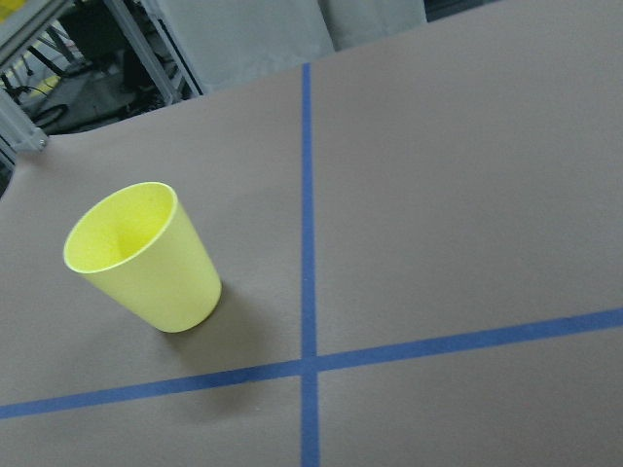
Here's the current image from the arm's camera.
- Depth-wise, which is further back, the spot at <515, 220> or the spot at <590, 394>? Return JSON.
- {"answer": "spot at <515, 220>"}
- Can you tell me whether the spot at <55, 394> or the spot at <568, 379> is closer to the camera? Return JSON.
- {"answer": "spot at <568, 379>"}
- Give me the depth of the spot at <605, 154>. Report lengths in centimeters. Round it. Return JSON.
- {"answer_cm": 31}
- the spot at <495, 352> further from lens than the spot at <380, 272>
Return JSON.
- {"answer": false}
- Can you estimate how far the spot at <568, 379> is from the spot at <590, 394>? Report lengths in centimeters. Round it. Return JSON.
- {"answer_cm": 1}
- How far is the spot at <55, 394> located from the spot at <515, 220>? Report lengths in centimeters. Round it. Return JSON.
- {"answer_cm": 35}
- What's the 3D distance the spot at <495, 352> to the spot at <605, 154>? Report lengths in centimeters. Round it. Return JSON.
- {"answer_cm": 17}
